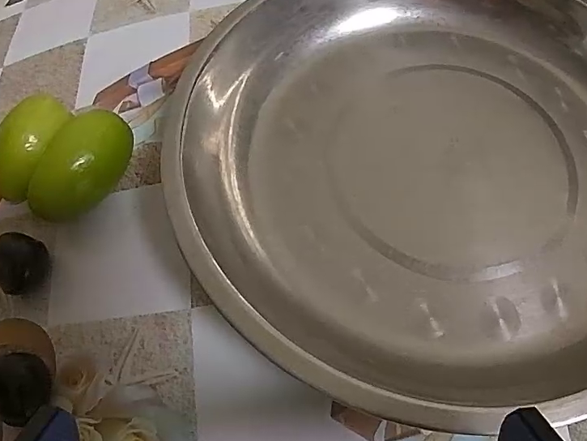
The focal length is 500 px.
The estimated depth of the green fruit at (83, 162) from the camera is 19.3 centimetres.
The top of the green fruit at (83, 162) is 3.2 centimetres above the work surface.
